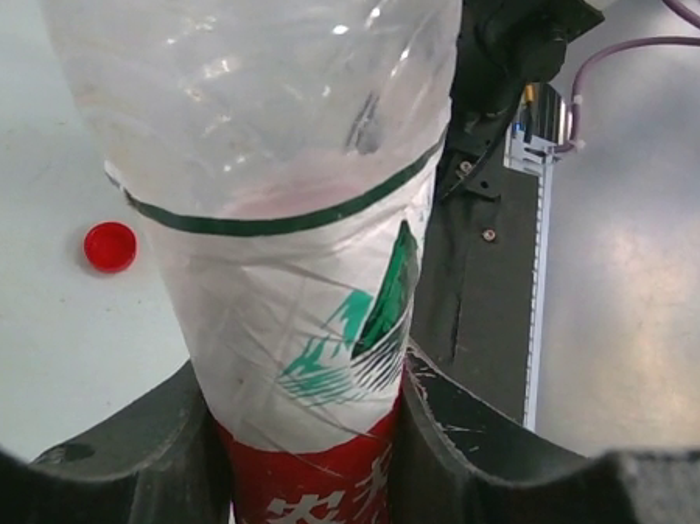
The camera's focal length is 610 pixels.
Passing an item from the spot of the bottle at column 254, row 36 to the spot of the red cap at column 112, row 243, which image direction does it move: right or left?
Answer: left
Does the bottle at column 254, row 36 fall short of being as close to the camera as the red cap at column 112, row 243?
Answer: no
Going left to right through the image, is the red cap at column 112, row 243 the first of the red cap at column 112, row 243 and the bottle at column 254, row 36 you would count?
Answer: yes
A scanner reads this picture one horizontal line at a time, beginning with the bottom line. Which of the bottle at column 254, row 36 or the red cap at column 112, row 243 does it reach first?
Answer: the red cap
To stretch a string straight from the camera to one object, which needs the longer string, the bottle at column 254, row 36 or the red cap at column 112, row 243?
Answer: the red cap
